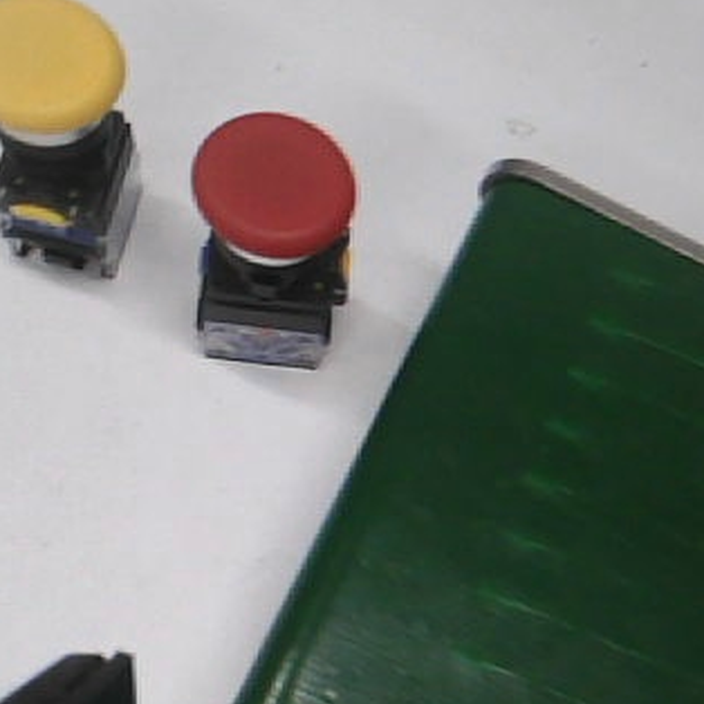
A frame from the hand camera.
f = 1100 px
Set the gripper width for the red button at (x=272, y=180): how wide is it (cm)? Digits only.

3.9

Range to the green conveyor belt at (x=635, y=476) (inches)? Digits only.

10.2

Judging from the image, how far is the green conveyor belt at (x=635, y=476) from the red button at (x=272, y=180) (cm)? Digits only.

11.1

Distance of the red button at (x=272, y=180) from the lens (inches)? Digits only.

10.3

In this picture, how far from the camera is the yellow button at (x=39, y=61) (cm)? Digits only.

25.9

